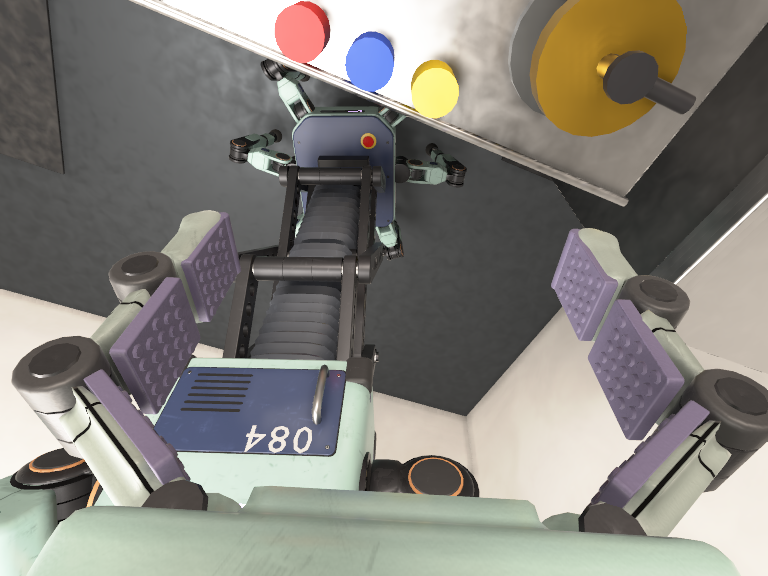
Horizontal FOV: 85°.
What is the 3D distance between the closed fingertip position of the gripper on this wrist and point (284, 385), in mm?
454

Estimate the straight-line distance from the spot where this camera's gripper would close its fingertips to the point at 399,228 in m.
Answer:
1.505

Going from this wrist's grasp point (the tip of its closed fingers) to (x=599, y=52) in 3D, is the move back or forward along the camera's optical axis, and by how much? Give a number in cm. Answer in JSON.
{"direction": "forward", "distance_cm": 36.2}

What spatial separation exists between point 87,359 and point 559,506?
1927 millimetres

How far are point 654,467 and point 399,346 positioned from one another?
219.2 cm

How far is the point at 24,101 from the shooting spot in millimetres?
1514

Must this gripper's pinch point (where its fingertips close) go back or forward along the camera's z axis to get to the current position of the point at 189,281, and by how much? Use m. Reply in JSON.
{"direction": "back", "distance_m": 0.024}

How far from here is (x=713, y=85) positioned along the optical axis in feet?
2.086

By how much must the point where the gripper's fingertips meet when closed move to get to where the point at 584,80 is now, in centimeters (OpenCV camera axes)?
(24.3, -24.3, 38.2)

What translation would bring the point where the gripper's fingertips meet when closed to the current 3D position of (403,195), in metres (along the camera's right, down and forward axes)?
(0.074, -0.360, 1.562)

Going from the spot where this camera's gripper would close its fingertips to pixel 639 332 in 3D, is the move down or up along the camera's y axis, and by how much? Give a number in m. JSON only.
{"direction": "down", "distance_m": 0.023}

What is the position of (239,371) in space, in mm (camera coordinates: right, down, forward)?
(-195, 113, 570)

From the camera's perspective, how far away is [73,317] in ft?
6.990

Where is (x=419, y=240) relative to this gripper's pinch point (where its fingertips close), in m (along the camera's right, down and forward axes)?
(0.150, -0.193, 1.691)

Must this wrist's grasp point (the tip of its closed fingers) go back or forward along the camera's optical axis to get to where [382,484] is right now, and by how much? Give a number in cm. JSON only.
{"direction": "forward", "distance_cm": 32.9}

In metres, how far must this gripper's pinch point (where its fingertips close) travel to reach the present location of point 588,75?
0.515

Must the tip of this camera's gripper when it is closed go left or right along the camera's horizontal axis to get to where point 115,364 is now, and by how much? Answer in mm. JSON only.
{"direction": "left", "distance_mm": 61}

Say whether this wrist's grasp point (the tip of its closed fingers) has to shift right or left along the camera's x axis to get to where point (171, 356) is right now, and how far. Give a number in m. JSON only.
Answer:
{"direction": "left", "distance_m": 0.057}

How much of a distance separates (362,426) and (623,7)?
568mm

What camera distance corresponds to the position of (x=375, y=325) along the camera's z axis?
84.85 inches
